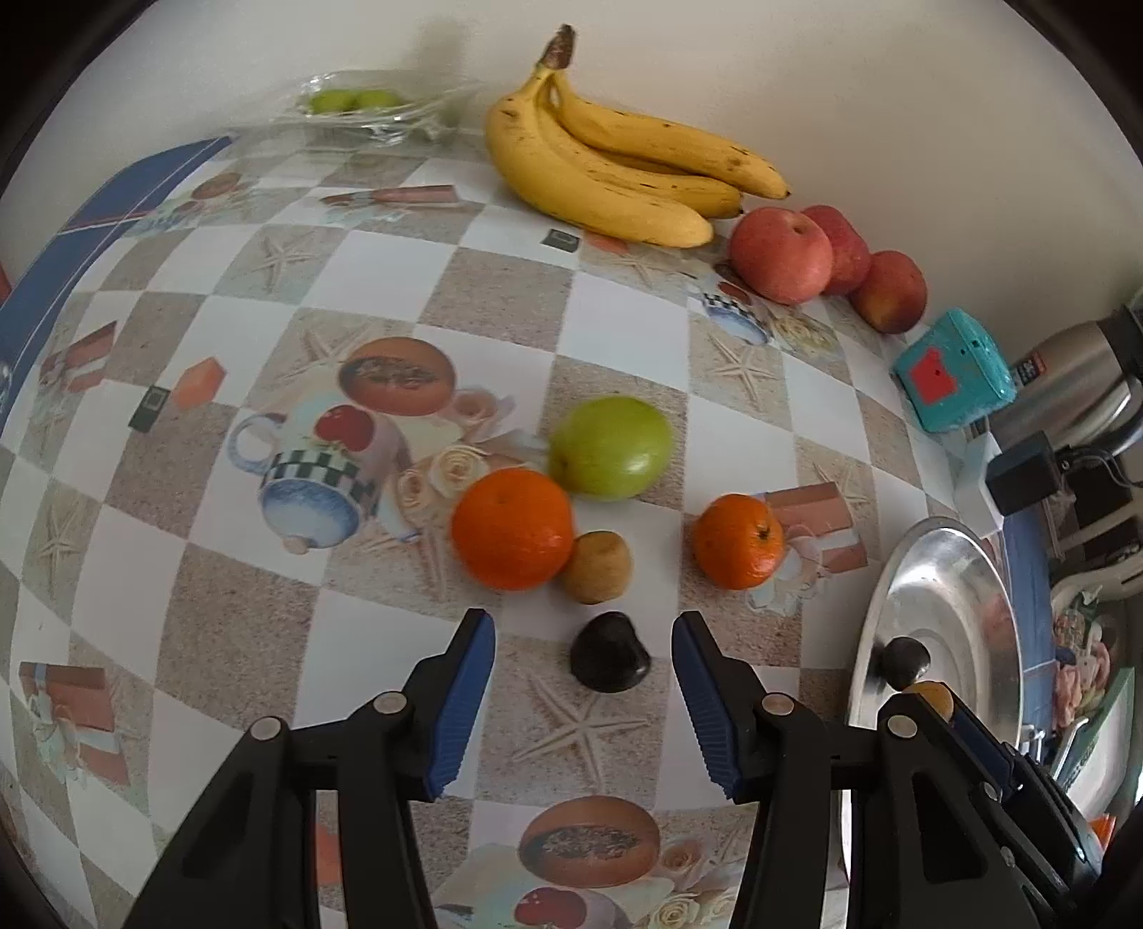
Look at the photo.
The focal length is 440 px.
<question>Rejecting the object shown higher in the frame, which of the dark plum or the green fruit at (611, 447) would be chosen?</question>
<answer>the dark plum</answer>
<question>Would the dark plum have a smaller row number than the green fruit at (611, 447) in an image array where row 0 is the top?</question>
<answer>no</answer>
